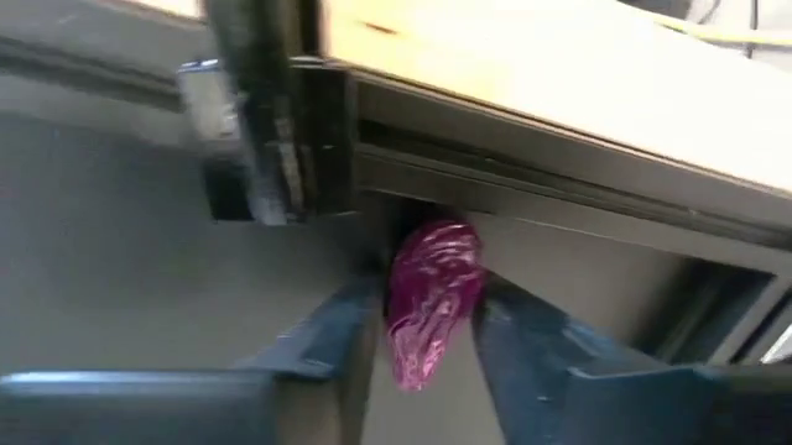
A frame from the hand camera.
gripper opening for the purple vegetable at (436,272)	1.9 cm.
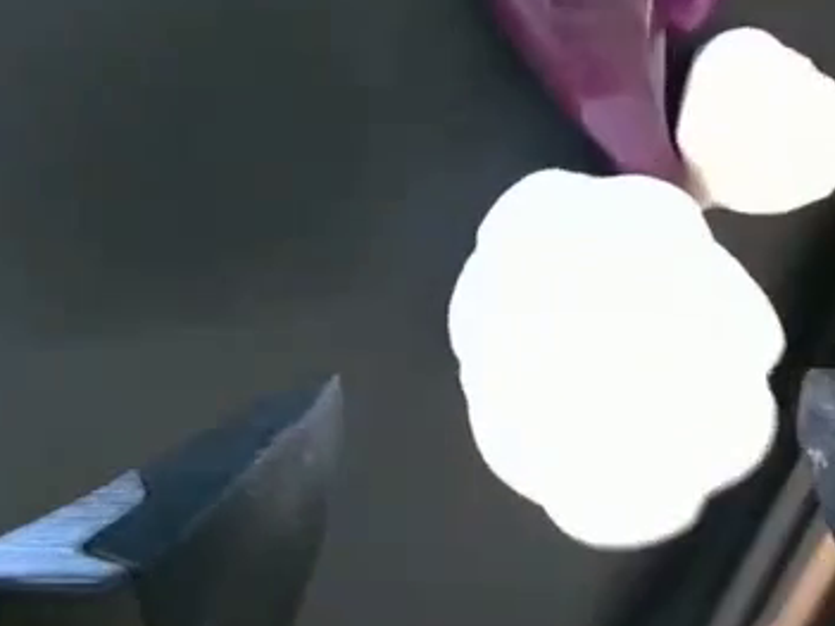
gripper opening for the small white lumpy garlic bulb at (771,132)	3.5 cm.
